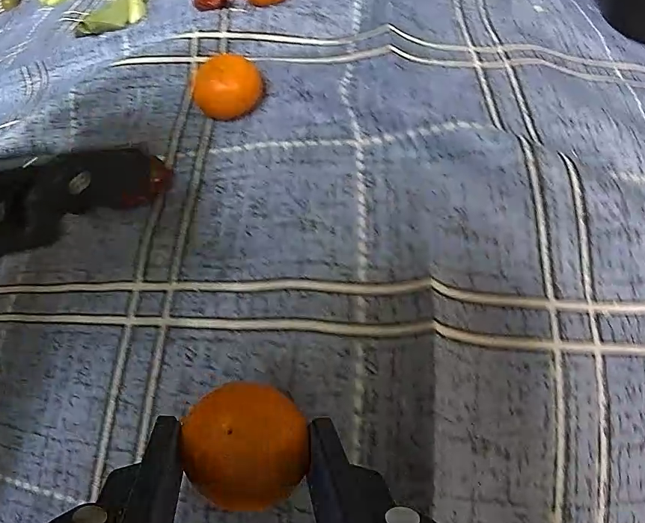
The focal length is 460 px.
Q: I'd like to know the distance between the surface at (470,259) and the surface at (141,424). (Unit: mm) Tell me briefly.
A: About 127 millimetres.
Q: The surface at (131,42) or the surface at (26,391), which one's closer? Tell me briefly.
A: The surface at (26,391), by the look of it.
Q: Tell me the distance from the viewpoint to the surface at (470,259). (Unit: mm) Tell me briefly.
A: Close to 154 millimetres.
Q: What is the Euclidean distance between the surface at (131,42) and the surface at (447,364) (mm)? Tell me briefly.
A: Approximately 276 millimetres.
